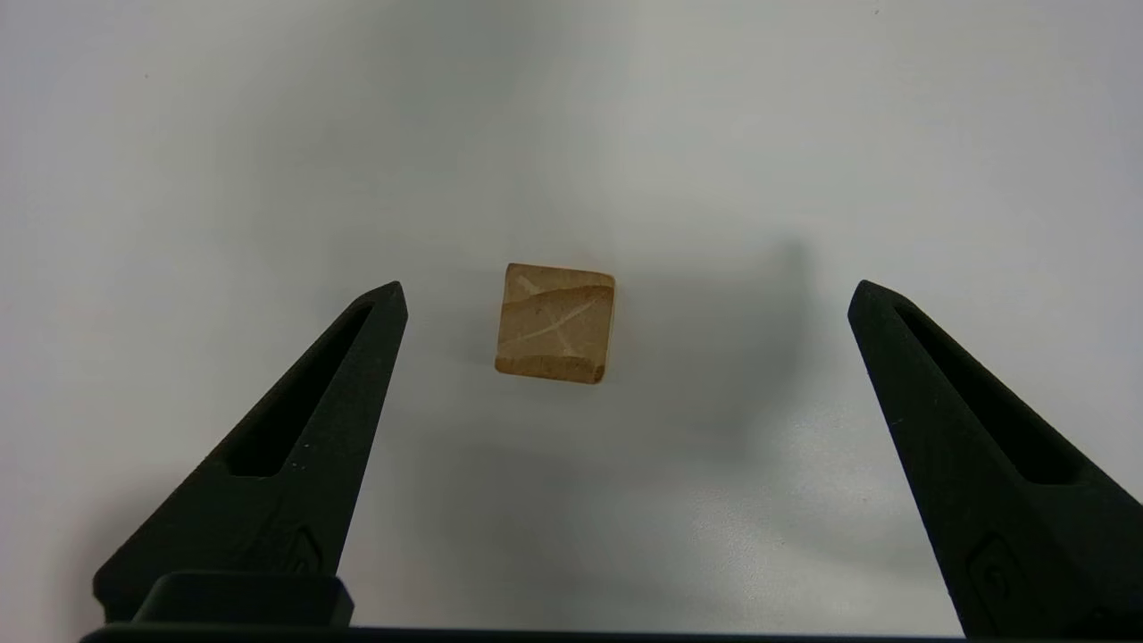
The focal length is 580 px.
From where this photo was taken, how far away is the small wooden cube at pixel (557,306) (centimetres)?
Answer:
12.7 centimetres.
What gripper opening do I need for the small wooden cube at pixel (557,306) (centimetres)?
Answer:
2.4 centimetres.
